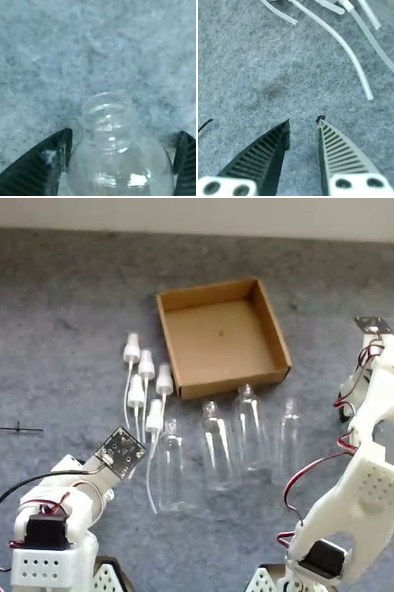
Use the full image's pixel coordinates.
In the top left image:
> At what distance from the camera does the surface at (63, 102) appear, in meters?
About 0.116 m.
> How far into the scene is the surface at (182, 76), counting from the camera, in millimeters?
About 109 mm.
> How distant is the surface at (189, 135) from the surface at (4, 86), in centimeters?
About 8.3 cm.
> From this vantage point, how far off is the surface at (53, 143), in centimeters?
About 11.0 cm.
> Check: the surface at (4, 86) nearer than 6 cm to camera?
No.
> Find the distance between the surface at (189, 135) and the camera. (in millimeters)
About 118 mm.
